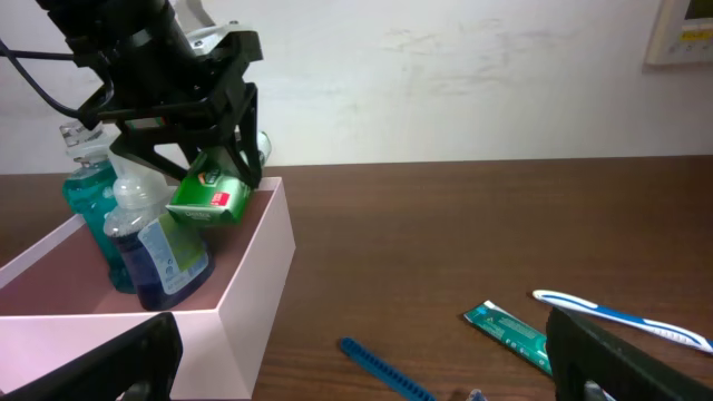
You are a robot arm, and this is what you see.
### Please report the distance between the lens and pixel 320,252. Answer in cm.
around 41.8 cm

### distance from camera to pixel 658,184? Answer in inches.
around 19.4 in

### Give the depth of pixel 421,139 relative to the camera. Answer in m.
around 0.610 m

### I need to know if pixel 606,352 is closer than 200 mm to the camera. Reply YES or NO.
YES

